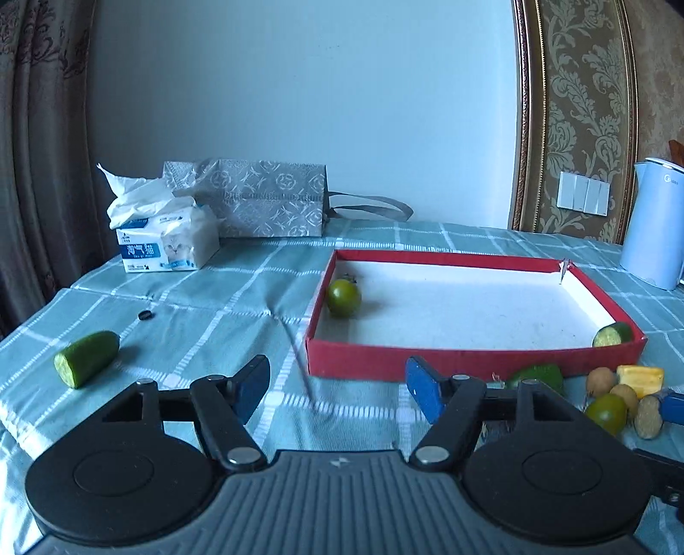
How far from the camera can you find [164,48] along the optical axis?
642 mm

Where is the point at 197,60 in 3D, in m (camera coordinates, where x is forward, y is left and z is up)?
(0.659, 0.389, 0.593)

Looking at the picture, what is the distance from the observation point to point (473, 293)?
345 millimetres

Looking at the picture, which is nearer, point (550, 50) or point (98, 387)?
point (98, 387)

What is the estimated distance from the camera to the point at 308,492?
0.157 feet

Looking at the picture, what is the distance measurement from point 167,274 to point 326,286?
24.0 centimetres

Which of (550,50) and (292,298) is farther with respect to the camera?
(550,50)

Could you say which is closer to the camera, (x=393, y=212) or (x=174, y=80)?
(x=393, y=212)

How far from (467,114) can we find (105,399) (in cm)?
82.7

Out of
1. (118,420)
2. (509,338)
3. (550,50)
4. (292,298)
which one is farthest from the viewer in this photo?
(550,50)

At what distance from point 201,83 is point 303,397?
84.7 cm

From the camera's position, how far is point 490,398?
0.087 metres

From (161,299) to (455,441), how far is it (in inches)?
14.08

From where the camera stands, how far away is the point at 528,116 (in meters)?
0.564

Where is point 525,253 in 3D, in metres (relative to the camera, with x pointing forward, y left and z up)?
(0.487, -0.315, 0.042)

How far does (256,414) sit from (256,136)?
72.3 centimetres

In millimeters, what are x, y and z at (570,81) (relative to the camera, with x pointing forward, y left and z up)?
(515, -551, 478)

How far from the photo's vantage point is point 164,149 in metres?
0.767

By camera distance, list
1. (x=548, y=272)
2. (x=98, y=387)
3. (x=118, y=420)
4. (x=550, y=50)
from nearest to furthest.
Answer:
1. (x=118, y=420)
2. (x=98, y=387)
3. (x=548, y=272)
4. (x=550, y=50)

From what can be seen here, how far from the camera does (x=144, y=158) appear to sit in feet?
2.558

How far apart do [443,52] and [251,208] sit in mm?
582

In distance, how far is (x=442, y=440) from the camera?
0.062 metres

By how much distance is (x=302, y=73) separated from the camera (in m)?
0.666
